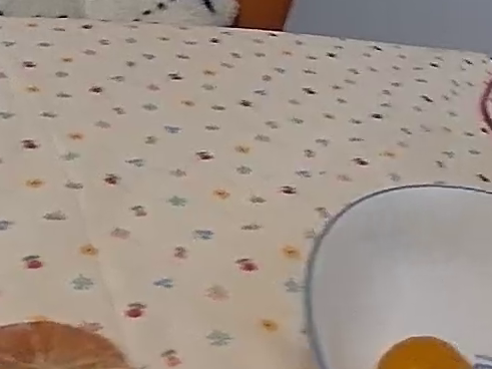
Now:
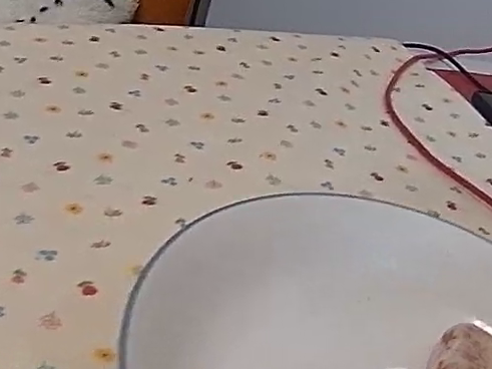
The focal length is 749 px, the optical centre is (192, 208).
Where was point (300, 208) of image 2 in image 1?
[435, 198]
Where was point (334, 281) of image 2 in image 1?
[463, 266]
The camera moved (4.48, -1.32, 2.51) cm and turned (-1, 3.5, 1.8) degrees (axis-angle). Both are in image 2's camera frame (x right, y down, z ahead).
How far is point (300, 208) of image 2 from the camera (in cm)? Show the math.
Same point in image 1: (435, 198)
Lens distortion: too large to triangulate
Depth by eye ≈ 30.5 cm
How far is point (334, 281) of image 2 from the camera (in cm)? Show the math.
Same point in image 1: (463, 266)
Lens distortion: too large to triangulate
Depth by eye ≈ 30.3 cm
